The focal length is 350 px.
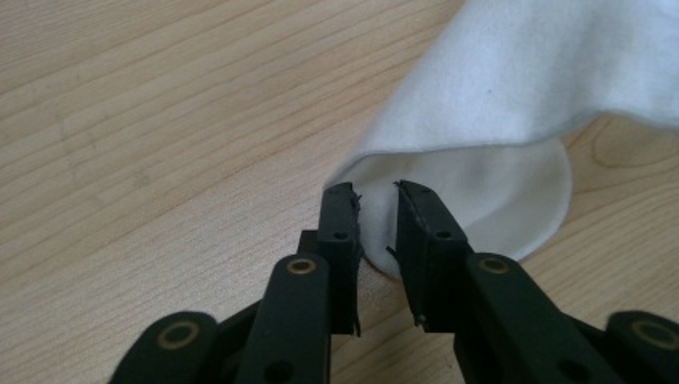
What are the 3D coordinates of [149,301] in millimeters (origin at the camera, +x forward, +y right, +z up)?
(109, -60, -35)

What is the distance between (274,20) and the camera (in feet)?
0.471

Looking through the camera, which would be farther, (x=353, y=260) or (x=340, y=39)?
(x=340, y=39)

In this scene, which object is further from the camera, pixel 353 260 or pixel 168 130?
pixel 168 130

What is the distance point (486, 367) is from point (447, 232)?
26mm

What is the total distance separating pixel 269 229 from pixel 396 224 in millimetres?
44

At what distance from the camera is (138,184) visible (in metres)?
0.122

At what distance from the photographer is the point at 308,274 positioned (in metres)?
0.066

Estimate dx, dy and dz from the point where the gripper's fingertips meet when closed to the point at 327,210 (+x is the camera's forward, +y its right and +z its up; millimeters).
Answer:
(-30, -13, 3)

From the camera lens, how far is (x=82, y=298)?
0.110 meters

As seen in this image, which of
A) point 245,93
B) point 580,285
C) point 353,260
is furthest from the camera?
point 245,93

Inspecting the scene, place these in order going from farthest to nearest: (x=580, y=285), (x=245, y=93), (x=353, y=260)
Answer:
1. (x=245, y=93)
2. (x=580, y=285)
3. (x=353, y=260)

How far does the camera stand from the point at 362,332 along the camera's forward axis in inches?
4.19

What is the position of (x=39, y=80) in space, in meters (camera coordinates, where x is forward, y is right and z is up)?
(0.135, -0.118, 0.044)

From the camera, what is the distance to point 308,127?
0.128m

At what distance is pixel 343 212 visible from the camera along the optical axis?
82mm

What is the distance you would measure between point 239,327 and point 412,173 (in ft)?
0.214

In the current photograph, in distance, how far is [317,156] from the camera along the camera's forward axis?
0.408 feet

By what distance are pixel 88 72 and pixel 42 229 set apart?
0.207ft

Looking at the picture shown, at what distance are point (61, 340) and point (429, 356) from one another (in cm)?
11.3

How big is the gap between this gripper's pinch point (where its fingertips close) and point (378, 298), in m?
0.026

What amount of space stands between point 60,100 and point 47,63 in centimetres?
1.9

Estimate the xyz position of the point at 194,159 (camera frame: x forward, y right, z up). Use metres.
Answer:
(0.124, -0.052, 0.012)

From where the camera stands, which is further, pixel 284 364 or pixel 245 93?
pixel 245 93

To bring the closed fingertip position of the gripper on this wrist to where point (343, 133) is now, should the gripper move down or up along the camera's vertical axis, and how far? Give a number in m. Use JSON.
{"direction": "up", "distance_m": 0.029}

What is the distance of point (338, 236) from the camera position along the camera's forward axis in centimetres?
7.5

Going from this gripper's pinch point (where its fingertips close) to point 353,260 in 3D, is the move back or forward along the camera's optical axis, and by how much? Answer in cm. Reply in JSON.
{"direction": "back", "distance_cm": 4.0}
